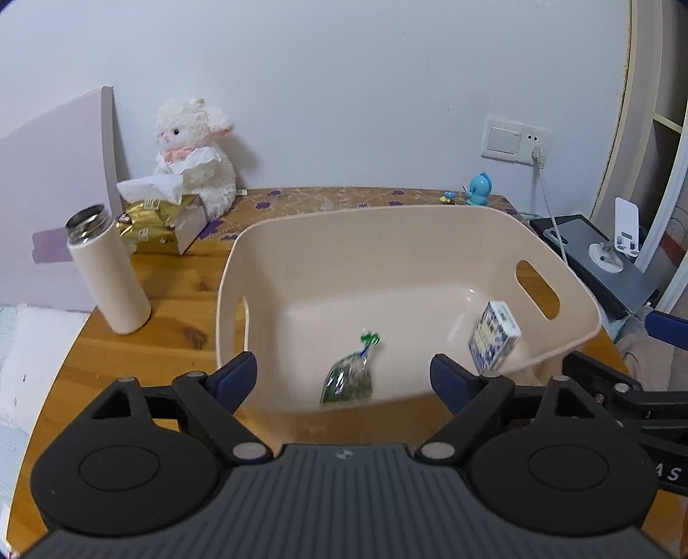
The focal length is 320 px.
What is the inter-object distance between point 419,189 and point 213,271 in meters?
0.449

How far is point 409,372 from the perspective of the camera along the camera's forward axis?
0.306 metres

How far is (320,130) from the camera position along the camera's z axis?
571mm

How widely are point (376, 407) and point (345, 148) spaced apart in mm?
545

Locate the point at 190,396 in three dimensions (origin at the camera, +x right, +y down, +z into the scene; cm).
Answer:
(-4.4, 3.4, 8.0)

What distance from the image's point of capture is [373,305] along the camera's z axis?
0.375 meters

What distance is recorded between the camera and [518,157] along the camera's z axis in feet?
1.953

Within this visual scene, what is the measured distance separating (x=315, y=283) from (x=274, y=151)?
0.365 metres

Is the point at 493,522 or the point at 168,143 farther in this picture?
the point at 168,143

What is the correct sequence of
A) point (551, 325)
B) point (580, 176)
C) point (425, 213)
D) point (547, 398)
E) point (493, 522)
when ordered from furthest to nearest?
point (580, 176) > point (425, 213) > point (551, 325) > point (547, 398) > point (493, 522)

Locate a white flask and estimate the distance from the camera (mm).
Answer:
(110,275), 281 mm

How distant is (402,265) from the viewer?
1.222 ft

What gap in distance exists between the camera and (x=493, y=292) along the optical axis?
36.4 cm

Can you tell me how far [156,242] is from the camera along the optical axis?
1.447 feet

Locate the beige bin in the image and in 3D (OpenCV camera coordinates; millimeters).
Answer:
(555, 275), at (206, -4, 264)

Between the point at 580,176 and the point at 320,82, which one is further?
the point at 580,176

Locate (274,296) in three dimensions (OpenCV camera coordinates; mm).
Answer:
(-77, 19, 349)

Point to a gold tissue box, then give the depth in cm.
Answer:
(159, 224), 44.1 cm

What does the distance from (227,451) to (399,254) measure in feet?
1.059

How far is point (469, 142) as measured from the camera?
1.921 feet
